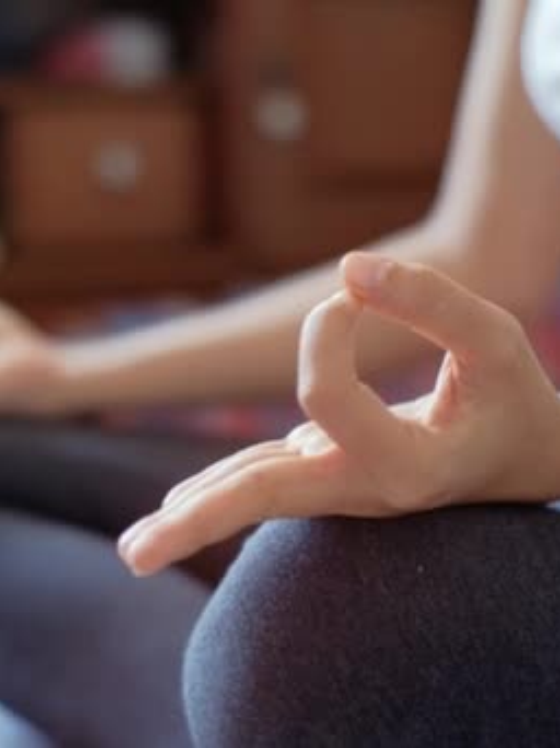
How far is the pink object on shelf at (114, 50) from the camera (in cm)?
224.2
